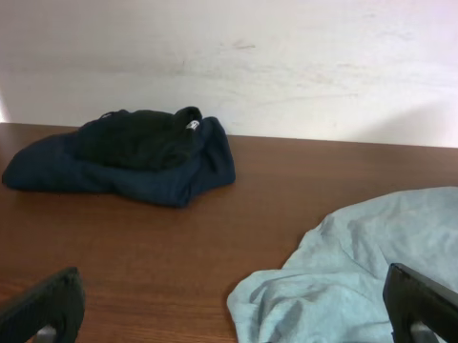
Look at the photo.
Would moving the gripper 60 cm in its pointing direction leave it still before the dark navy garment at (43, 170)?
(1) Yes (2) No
2
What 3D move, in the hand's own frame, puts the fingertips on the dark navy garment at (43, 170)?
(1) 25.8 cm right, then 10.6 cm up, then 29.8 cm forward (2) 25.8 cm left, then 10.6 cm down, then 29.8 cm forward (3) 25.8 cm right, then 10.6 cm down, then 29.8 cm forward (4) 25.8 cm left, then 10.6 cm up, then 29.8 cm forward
2
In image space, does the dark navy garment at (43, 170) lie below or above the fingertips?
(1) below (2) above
2
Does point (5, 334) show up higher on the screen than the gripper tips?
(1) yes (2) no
2
